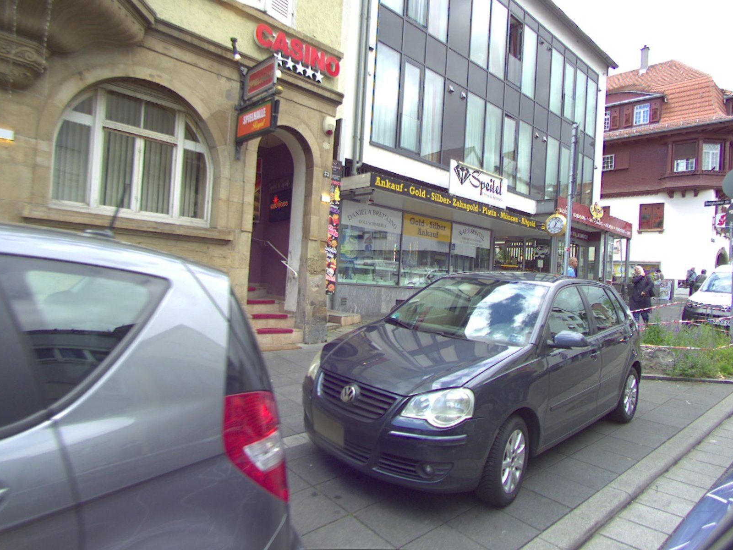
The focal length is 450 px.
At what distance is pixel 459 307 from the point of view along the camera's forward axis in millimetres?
4902

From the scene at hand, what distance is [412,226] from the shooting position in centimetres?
1361

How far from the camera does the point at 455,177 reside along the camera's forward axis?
12851mm

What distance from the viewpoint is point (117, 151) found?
6.23 meters

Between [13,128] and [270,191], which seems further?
[270,191]

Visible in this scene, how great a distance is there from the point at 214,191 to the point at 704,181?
92.7 feet

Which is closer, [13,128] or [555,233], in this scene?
[13,128]

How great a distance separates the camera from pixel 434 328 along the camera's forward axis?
4.81 metres

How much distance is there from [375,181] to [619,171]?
24.2 metres

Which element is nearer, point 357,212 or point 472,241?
point 357,212

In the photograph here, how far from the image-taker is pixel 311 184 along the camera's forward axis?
755 cm

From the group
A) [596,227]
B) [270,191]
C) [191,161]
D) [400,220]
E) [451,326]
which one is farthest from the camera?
[596,227]

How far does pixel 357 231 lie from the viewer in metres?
12.1

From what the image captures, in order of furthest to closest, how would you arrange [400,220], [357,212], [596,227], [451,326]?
[596,227] > [400,220] > [357,212] > [451,326]

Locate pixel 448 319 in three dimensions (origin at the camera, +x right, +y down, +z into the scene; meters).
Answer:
(0.90, 0.47, 5.00)

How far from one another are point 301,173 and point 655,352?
609cm

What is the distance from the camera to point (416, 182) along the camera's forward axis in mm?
13338

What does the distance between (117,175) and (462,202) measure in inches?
359

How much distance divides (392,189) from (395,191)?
14 centimetres

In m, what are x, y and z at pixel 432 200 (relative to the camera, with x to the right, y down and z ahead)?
(1.75, -1.89, 12.04)

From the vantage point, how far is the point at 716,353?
701 cm

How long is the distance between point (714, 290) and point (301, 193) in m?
9.90

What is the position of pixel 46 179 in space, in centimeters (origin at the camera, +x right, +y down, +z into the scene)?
(-360, -104, 504)
